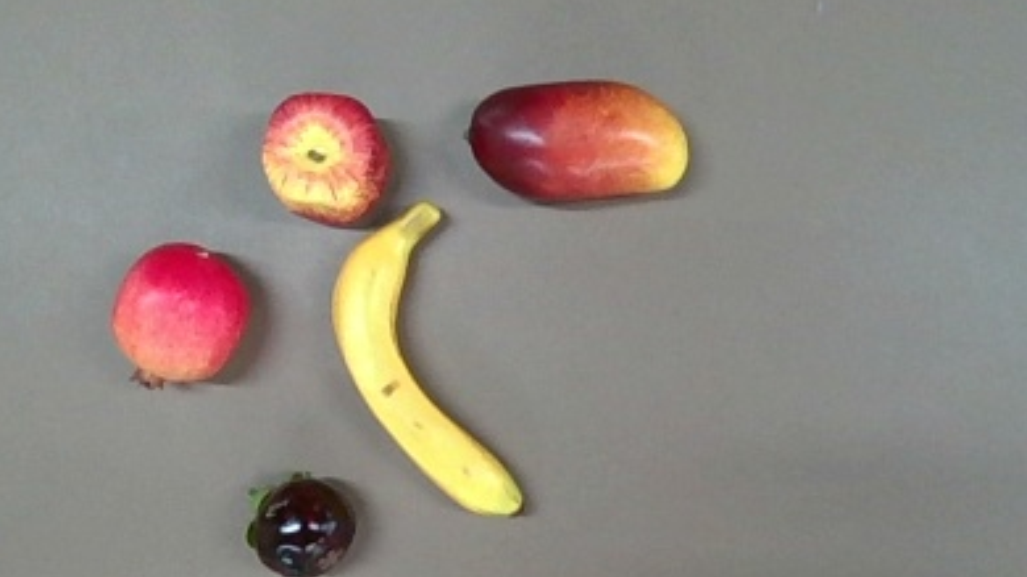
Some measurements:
Query: Wider than 20 centimetres? I mean the larger plain red fruit seen at x=180, y=306.
Result: nope
Query: Wider than 20 centimetres? I mean the apple seen at x=327, y=156.
Result: nope
